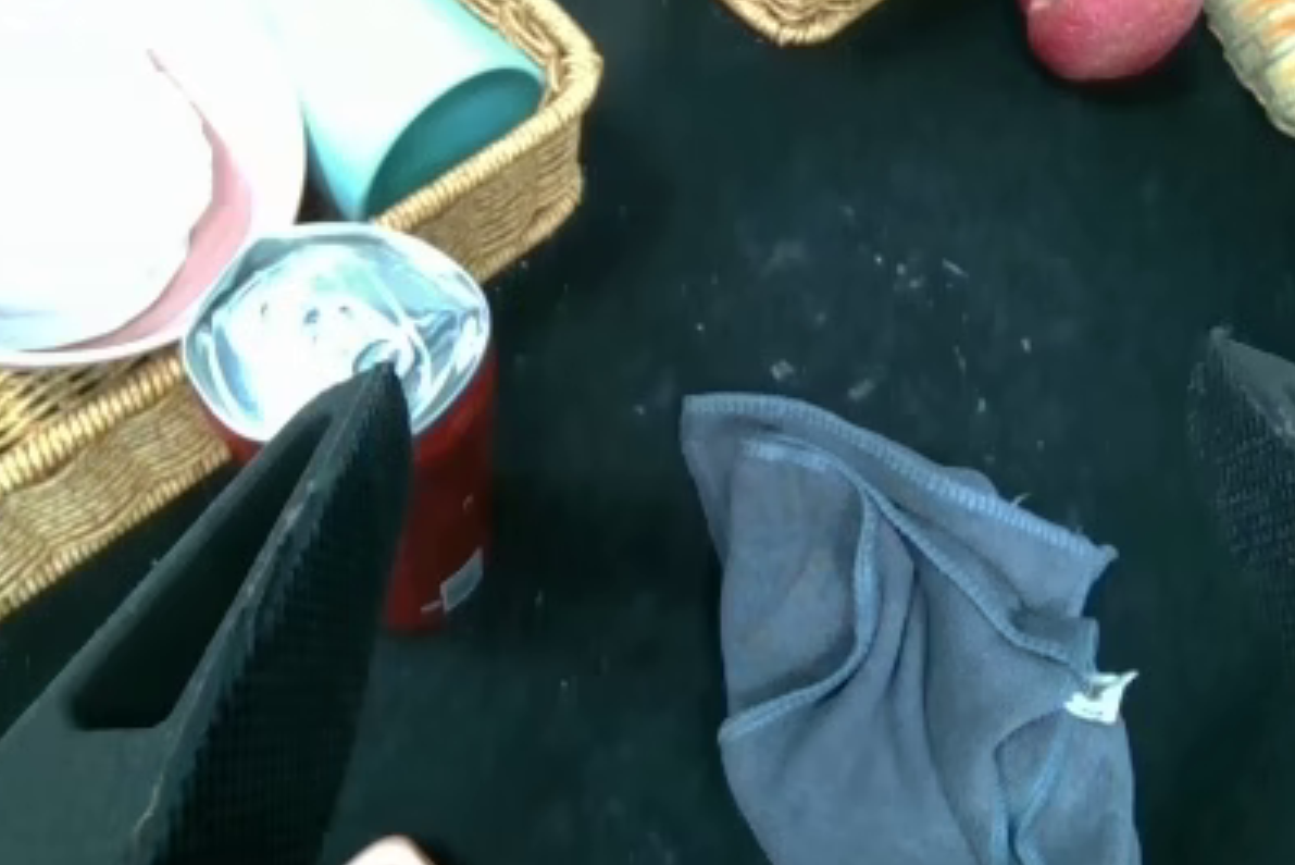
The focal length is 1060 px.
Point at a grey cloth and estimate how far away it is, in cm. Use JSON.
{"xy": [924, 771], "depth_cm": 30.5}
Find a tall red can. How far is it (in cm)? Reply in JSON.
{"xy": [337, 298], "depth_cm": 20.9}
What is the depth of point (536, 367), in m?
0.368
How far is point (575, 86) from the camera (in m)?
0.337
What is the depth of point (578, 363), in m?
0.372
